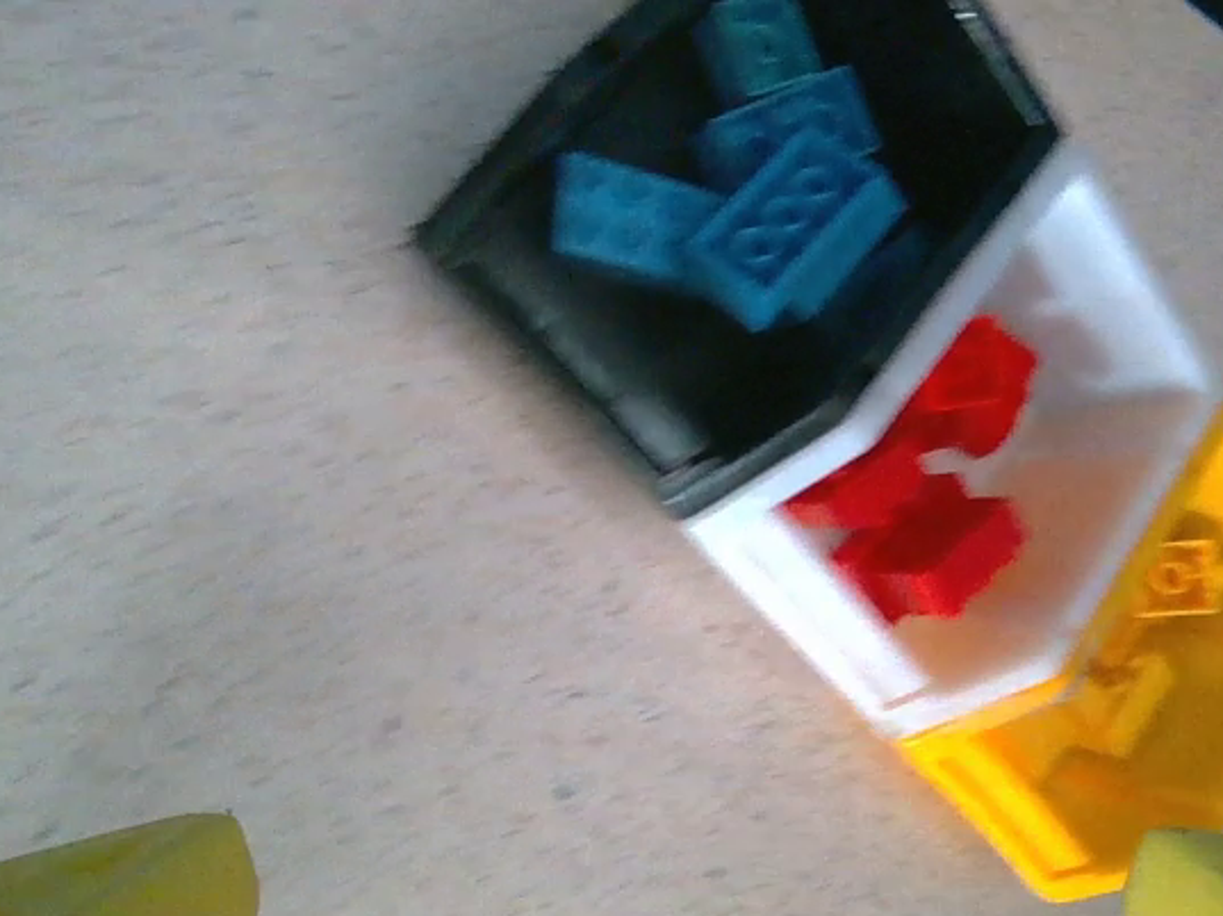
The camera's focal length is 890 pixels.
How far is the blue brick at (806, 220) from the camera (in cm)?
30.3
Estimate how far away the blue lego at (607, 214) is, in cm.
28.6
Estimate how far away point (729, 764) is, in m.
0.336
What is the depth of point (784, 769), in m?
0.347
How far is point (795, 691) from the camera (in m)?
0.348
